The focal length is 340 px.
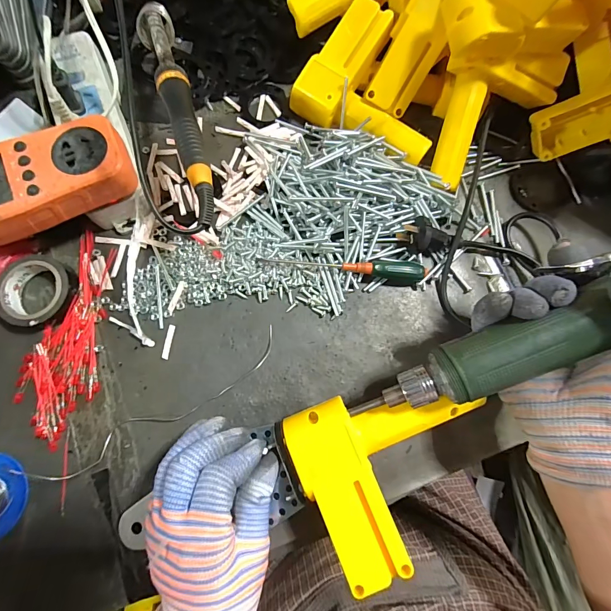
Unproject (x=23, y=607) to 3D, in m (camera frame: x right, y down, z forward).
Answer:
(-0.207, 0.220, 0.246)

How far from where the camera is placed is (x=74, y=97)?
294 millimetres

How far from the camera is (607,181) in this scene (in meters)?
0.357

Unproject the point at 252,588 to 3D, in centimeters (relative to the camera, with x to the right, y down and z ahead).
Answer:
(-3.3, 17.1, 20.7)

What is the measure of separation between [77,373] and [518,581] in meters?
0.467

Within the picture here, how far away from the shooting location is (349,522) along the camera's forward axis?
22.5 cm

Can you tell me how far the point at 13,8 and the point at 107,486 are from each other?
1.448ft

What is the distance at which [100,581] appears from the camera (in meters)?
0.251

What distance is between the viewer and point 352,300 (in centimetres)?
31.2

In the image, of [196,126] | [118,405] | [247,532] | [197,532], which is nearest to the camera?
[197,532]

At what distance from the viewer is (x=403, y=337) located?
30.5cm

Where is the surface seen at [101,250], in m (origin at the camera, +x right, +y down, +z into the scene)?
(-0.188, -0.050, 0.304)

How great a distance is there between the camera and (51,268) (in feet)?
0.924

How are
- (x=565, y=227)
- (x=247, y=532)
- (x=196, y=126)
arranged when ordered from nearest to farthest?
(x=247, y=532), (x=196, y=126), (x=565, y=227)

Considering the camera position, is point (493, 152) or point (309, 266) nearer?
point (309, 266)

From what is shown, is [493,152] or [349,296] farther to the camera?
[493,152]

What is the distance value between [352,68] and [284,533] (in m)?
0.412

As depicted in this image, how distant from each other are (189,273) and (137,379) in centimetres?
10.0

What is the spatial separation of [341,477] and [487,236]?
262mm

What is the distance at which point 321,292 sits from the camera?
0.306 m

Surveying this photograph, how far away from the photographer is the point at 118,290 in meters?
0.299

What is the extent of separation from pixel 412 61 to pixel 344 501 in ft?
1.223
